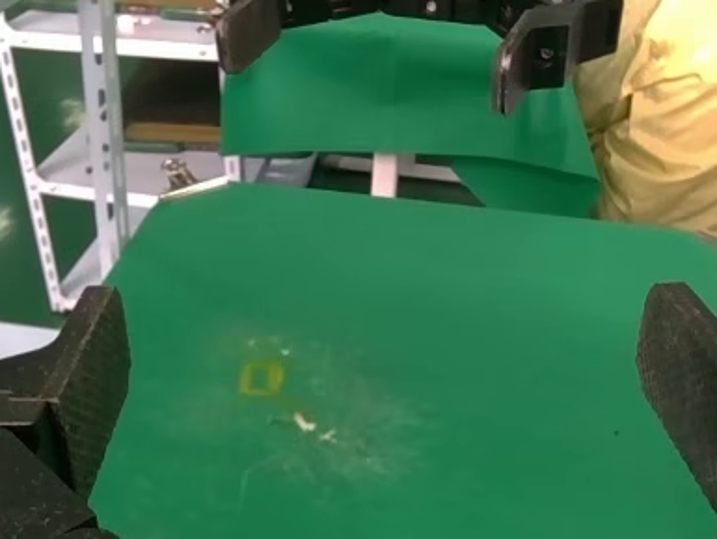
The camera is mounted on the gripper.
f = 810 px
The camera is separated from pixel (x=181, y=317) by 64.2 centimetres.
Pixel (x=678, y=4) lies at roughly 136.6 centimetres from the camera.
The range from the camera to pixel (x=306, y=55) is 138.1 centimetres.
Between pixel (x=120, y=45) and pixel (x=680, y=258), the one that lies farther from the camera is pixel (x=120, y=45).
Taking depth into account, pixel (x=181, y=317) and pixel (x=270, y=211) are 17.9 centimetres apart.
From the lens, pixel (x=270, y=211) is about 78.4 centimetres away.
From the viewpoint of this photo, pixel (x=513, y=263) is 73.9 centimetres away.
